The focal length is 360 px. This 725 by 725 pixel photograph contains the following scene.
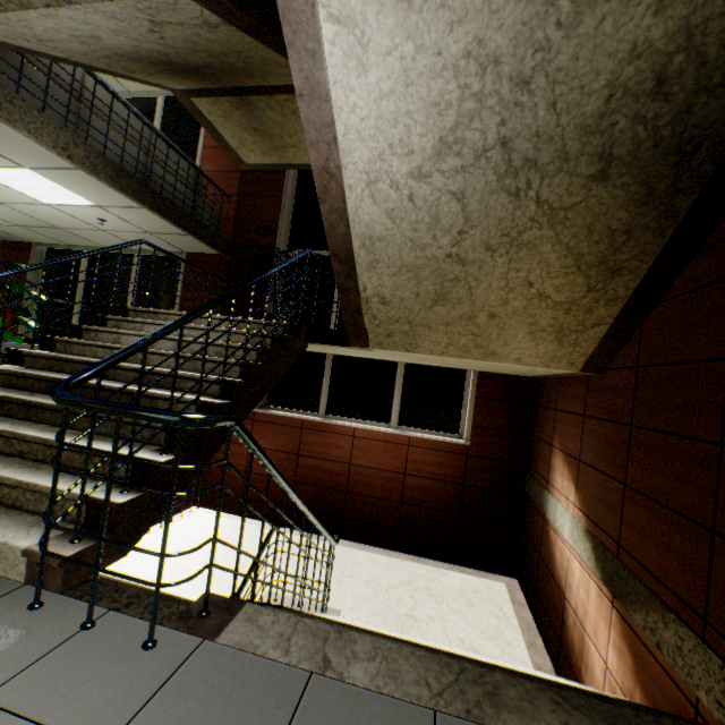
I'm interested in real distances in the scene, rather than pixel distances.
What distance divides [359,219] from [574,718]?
10.00 feet

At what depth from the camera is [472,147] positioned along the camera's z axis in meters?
2.28

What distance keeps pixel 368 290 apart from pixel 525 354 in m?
1.74

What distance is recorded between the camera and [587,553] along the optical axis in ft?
11.5

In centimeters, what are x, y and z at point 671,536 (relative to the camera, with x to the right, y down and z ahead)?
(206, 116, 242)

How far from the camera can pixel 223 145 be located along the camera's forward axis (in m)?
6.61

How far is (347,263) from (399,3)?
1737 millimetres

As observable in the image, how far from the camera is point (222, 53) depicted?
3.56 meters

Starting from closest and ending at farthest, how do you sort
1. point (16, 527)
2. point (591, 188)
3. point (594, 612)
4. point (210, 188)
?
point (16, 527)
point (591, 188)
point (594, 612)
point (210, 188)

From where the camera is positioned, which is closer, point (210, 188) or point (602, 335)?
point (602, 335)

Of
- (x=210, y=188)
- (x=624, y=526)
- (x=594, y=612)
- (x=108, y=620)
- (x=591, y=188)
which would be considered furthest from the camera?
(x=210, y=188)

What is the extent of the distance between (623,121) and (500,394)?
4.62 m

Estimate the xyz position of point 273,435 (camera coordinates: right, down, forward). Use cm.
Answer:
(-169, 139, 691)

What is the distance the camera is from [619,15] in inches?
66.7

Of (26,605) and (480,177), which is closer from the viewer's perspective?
(26,605)

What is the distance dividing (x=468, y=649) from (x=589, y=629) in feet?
4.83

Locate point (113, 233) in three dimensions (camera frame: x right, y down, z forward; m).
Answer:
(-4.72, -2.44, 6.88)

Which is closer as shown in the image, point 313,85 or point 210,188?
point 313,85

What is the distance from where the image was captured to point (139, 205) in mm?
5105

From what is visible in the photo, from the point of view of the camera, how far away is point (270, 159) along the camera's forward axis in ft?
22.5

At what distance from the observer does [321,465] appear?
6.69 meters

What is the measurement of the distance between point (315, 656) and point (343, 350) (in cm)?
401

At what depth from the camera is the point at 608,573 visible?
121 inches
